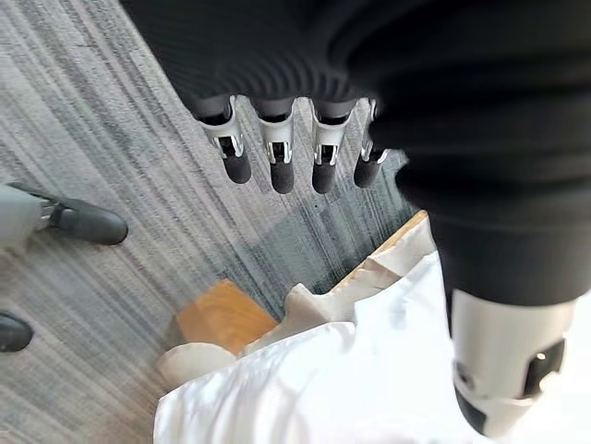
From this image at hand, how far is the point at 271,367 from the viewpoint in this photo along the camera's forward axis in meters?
0.306

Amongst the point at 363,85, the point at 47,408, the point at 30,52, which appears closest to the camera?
the point at 363,85

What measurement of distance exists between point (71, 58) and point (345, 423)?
64.4 centimetres

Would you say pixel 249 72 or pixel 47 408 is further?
pixel 47 408

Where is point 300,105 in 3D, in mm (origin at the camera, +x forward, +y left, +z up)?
(657, 3, 301)

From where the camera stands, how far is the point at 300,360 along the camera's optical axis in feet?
0.990

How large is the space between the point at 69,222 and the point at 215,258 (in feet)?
0.868

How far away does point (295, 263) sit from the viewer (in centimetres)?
75.2

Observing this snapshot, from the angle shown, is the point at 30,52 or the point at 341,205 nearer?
the point at 30,52

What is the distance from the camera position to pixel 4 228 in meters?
0.360

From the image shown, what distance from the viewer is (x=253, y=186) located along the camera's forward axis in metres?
0.652

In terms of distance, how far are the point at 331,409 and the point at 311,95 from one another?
10.48 inches

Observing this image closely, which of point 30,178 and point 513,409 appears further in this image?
point 30,178

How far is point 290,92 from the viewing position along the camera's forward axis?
7.8 cm

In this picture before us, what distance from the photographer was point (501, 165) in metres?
0.048

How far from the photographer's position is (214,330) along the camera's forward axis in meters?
0.527

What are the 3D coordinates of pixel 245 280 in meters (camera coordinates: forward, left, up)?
(0.693, 0.136, -0.101)

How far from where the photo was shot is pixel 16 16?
0.422m

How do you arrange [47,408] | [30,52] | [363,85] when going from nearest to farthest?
[363,85] < [30,52] < [47,408]

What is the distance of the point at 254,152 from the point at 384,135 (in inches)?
23.98

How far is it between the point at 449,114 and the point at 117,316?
0.684m

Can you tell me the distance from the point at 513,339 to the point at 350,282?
0.418 m

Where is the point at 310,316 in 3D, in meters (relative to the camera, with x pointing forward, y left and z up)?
(0.396, -0.012, -0.107)
